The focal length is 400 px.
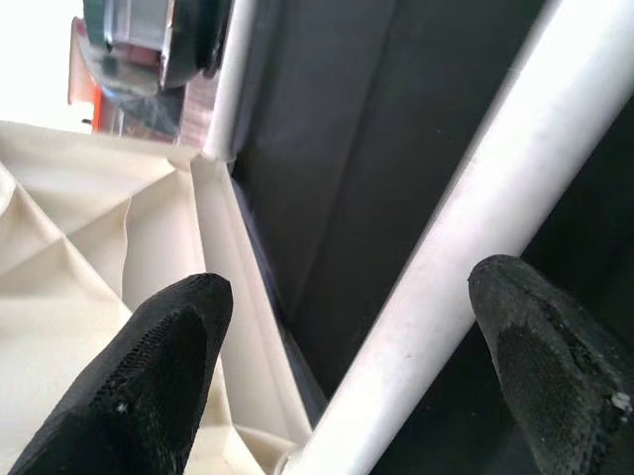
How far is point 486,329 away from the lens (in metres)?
0.094

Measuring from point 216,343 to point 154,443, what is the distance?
1.22 inches

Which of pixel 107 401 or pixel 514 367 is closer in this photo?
pixel 107 401

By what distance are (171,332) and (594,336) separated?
70 millimetres

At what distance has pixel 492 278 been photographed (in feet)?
0.291

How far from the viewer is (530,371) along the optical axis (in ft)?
0.242

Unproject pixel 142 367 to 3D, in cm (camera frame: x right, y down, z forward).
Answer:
(-2.7, 2.2, 6.3)

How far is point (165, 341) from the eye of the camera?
0.066 metres

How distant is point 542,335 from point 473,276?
3.0 cm

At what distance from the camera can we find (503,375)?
0.085m

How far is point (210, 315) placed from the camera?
84 mm

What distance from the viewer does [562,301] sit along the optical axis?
0.073 meters

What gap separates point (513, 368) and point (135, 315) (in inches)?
3.00

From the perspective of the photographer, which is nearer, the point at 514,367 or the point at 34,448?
the point at 34,448

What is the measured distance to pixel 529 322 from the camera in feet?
0.242

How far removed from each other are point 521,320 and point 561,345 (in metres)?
0.011

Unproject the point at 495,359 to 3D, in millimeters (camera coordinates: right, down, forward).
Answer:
(40, 29, 89)

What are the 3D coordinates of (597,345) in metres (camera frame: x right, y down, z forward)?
(0.045, 0.018, 0.063)

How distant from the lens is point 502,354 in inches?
3.35
